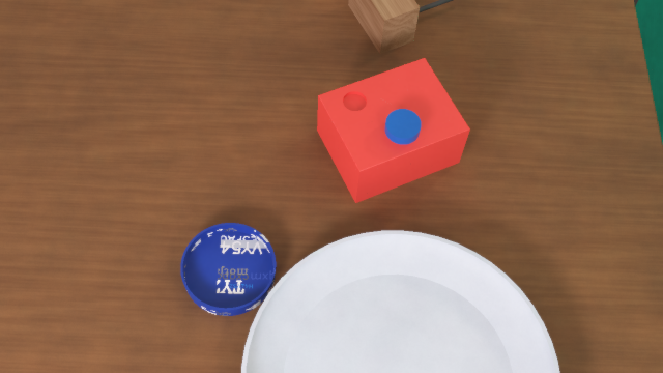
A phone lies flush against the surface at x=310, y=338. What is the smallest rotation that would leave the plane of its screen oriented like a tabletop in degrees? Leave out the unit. 0
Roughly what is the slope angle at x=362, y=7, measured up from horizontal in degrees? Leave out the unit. 90
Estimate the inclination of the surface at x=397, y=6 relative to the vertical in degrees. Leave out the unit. 90
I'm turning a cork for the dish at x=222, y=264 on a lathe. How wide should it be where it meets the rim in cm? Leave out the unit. 6.5
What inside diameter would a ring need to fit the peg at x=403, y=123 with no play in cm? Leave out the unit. 2.6
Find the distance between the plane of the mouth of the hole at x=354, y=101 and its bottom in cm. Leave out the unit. 0.4
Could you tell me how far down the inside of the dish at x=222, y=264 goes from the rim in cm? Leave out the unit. 1.0
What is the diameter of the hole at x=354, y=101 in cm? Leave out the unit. 1.8
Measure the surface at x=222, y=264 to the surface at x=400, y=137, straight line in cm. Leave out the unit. 15.9
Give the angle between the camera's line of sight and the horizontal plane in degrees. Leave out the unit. 61
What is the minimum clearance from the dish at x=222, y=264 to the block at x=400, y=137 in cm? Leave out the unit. 7.6
